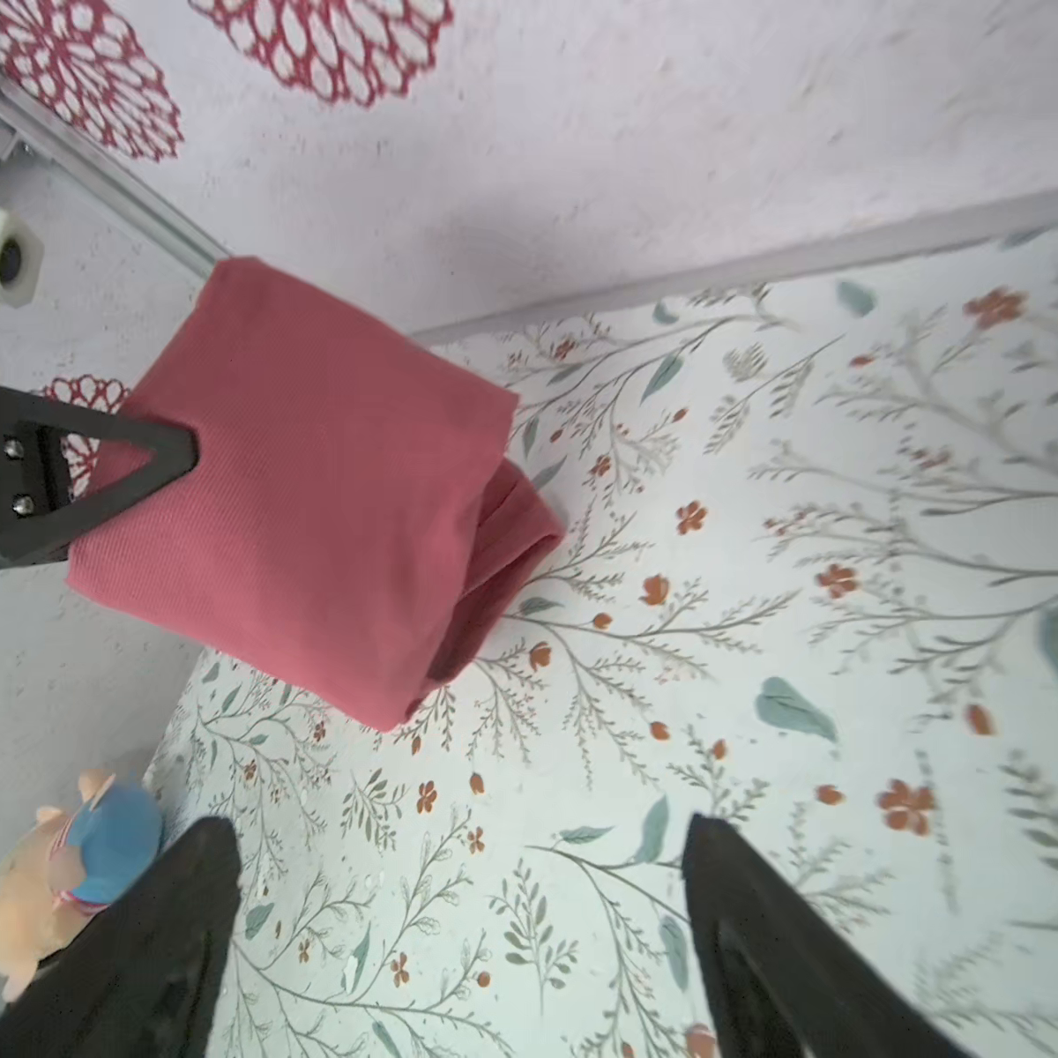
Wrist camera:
Operator: For my lab report, what is the width of the maroon cloth @ (x=347, y=541) in cm?
Robot: 20.9
Operator: What is the distance between the camera and the maroon cloth @ (x=347, y=541) in cm?
Robot: 26.1
